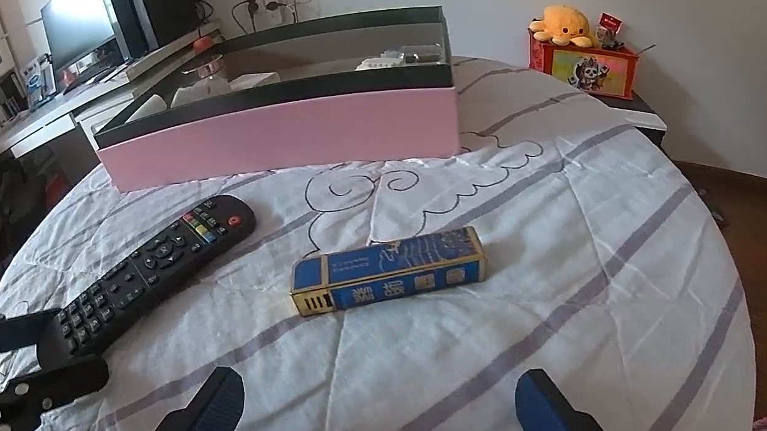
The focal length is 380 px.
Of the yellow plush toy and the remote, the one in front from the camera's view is the remote.
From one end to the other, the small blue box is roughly 7.6 centimetres.
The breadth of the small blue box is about 2.3 centimetres.
